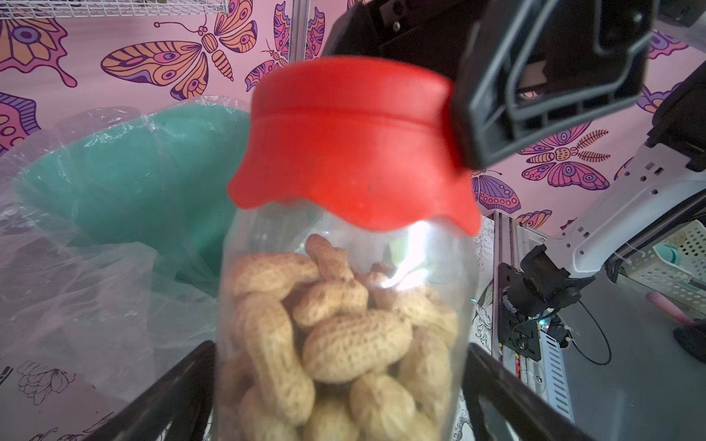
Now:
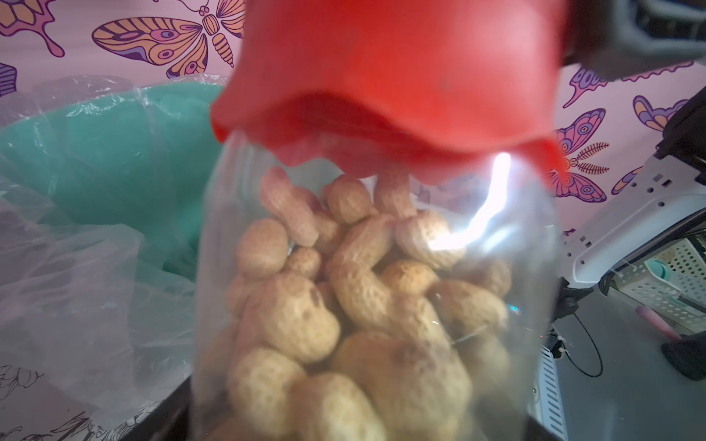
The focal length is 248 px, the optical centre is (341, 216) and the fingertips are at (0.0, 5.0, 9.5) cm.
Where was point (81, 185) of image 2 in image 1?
[99, 207]
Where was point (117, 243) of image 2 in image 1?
[135, 260]
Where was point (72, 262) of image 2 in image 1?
[99, 278]
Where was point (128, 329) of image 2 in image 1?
[148, 333]
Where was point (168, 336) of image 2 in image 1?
[181, 338]
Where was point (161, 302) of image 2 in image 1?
[174, 309]
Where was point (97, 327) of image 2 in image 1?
[122, 332]
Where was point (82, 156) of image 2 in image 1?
[99, 180]
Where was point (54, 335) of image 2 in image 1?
[88, 340]
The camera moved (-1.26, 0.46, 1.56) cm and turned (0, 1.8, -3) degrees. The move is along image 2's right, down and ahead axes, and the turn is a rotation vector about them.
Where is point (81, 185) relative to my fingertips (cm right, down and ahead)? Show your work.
Same point in image 1: (99, 207)
Lens distortion: small
With the camera's turn undone = (99, 207) rotated by (0, -1.8, 3) degrees = (84, 193)
Parallax in y = 193 - 185 = 8 px, too small to triangulate
Depth ≈ 20.2 cm
Right of the camera ≈ -21.2 cm
Down from the camera ≈ -2.3 cm
Offset = (right, down, depth) - fingertips = (-21.2, -2.3, 20.2) - (0.0, 5.0, 9.5) = (-21.2, -7.3, 10.7) cm
Between the fingers? no
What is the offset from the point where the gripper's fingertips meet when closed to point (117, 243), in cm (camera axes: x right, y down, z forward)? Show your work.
Same point in image 1: (135, 260)
Lens distortion: small
With the camera's turn undone = (135, 260) rotated by (0, -1.8, 3) degrees = (119, 250)
Parallax in y = 250 - 243 = 7 px, too small to triangulate
Depth ≈ 12.5 cm
Right of the camera = (x - centre x) * depth / focal length = (117 - 341) * 12.5 / 248 = -11.3 cm
Down from the camera = (y - centre y) * depth / focal length = (243 - 216) * 12.5 / 248 = 1.4 cm
Offset = (right, down, depth) - fingertips = (-11.3, 1.4, 12.5) - (0.0, 5.0, 9.5) = (-11.3, -3.6, 3.0) cm
Between the fingers? no
